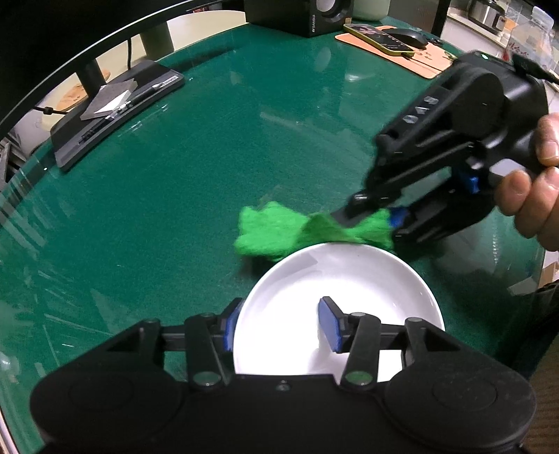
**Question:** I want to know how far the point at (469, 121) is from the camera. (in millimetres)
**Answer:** 101mm

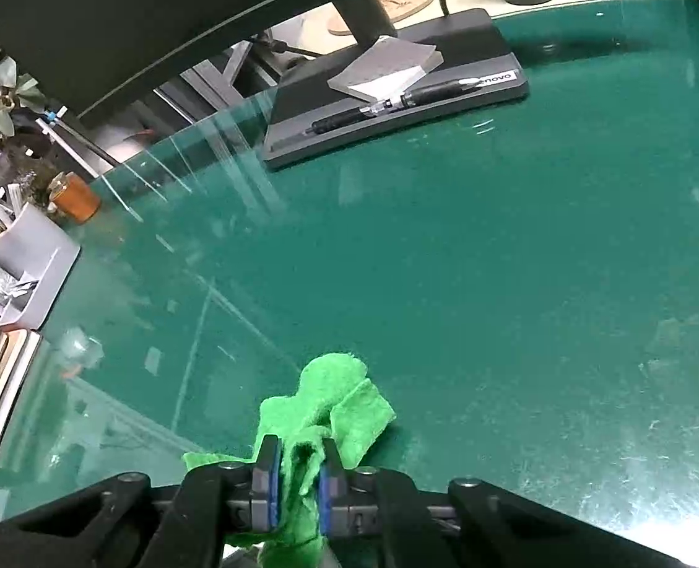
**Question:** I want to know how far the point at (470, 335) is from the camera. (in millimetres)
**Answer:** 216mm

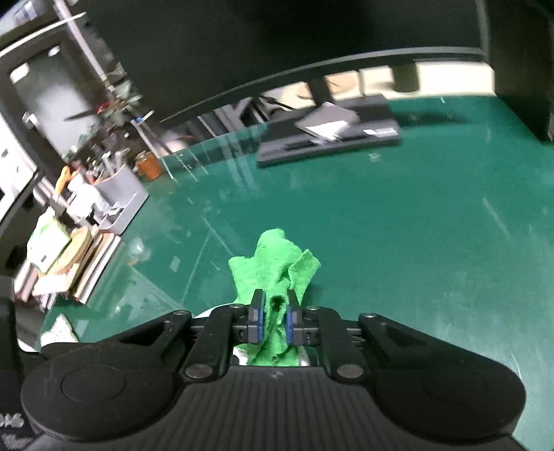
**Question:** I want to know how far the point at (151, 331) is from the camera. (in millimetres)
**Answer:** 74mm

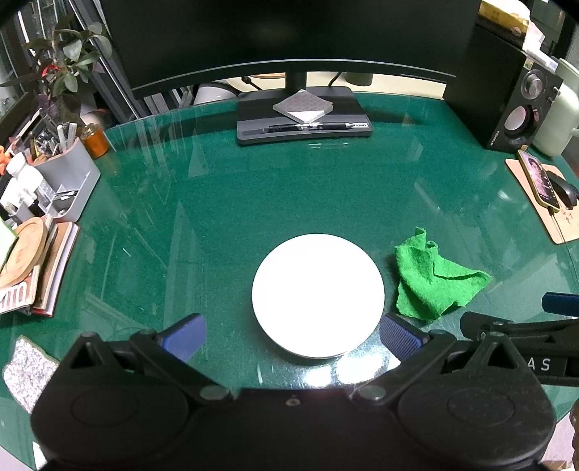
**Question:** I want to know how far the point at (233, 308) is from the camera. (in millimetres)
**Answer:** 271mm

